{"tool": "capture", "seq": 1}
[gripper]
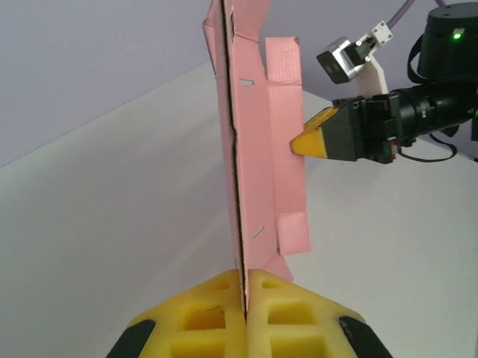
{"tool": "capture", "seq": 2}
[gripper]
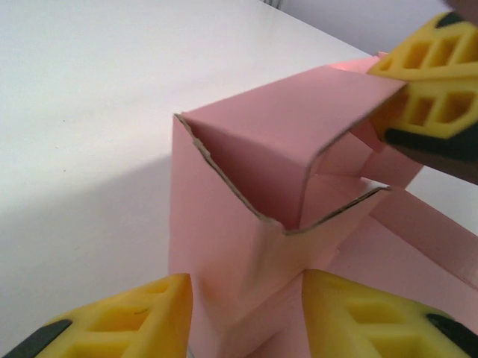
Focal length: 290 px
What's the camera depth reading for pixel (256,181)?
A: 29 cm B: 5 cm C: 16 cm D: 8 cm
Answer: D
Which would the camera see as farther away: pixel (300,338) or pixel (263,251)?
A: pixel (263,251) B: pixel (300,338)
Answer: B
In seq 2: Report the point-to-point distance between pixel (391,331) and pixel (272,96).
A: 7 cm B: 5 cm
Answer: A
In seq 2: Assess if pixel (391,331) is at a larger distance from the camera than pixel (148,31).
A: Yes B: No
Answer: B
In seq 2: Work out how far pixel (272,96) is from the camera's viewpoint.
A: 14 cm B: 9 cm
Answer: B
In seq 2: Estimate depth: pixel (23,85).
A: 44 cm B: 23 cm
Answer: B
